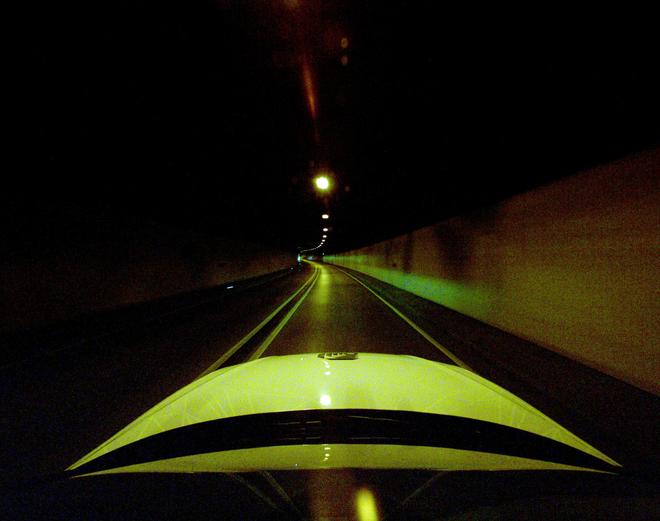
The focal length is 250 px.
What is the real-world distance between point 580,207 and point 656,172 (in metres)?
0.83

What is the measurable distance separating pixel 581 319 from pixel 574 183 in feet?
6.13

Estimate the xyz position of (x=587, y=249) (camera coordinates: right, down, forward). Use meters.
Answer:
(3.37, -0.13, 3.29)

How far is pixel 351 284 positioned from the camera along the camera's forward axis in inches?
596

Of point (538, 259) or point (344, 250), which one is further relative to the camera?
point (344, 250)

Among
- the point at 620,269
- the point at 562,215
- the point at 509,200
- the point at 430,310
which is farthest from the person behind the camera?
the point at 430,310

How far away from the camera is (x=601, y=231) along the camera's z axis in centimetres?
313

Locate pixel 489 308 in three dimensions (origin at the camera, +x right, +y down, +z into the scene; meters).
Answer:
(3.38, 1.08, 5.39)

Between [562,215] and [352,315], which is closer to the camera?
[562,215]

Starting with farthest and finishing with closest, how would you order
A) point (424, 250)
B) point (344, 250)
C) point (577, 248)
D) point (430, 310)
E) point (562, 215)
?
point (344, 250), point (424, 250), point (430, 310), point (562, 215), point (577, 248)

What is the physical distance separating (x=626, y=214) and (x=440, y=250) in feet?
16.4

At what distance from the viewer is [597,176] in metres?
3.19

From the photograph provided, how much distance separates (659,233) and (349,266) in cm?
3497

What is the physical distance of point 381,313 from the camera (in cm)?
700

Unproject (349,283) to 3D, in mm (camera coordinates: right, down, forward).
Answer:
(962, 1536, 15601)

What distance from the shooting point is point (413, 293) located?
399 inches

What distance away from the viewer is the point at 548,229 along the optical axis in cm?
390

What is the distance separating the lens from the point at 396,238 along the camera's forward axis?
13.4 metres

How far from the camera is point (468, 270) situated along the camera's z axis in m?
6.19

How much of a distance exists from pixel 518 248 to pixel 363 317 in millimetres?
3747

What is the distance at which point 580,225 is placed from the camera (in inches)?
133

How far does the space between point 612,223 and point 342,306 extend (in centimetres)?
622

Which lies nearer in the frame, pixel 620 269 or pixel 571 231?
pixel 620 269
